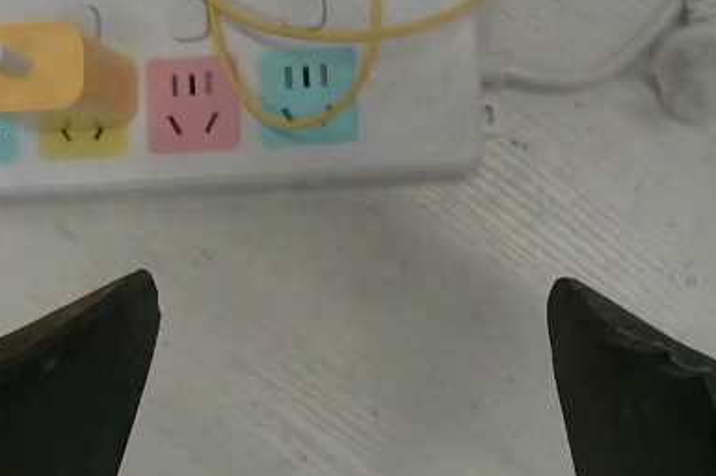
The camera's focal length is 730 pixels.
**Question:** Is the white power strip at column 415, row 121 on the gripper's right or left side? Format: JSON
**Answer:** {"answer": "right"}

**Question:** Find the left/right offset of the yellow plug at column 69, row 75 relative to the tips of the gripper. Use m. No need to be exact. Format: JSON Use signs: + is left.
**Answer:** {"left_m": 0.09}

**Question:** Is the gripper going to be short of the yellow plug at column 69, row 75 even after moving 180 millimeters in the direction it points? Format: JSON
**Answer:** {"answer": false}

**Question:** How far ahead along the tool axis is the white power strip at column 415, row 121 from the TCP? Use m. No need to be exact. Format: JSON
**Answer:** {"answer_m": 0.10}

